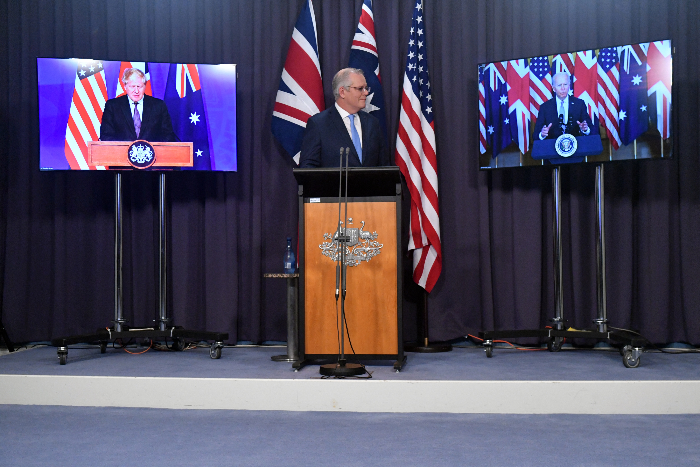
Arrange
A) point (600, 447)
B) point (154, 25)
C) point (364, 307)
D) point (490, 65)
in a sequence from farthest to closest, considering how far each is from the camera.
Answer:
point (154, 25)
point (490, 65)
point (364, 307)
point (600, 447)

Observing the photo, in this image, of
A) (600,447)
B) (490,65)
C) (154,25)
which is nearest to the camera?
(600,447)

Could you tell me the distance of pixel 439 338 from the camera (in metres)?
4.00

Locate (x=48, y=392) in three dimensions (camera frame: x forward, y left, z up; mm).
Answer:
(2752, 1436, -755)

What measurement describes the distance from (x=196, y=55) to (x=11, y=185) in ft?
5.43

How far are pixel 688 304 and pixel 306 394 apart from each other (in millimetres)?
2697

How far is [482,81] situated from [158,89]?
6.77 ft

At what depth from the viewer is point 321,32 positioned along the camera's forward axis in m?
4.22

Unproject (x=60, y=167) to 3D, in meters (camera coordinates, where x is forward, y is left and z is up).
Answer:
(3.59, 1.80, 0.41)

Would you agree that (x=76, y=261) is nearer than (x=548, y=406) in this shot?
No

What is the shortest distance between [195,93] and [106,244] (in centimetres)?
136

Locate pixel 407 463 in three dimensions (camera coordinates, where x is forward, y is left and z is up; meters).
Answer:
(1.85, -0.18, -0.73)

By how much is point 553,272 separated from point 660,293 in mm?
718

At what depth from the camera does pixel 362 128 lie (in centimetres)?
350

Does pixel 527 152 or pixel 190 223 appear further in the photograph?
pixel 190 223

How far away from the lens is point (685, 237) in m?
3.82

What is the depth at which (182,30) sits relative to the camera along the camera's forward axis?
4.30m

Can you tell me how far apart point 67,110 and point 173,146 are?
0.68 metres

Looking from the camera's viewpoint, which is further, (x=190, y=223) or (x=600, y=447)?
(x=190, y=223)

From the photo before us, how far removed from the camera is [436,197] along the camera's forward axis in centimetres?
386

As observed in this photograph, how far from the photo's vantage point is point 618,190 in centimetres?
392

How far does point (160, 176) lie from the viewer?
12.5 ft

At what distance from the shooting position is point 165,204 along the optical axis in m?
3.83
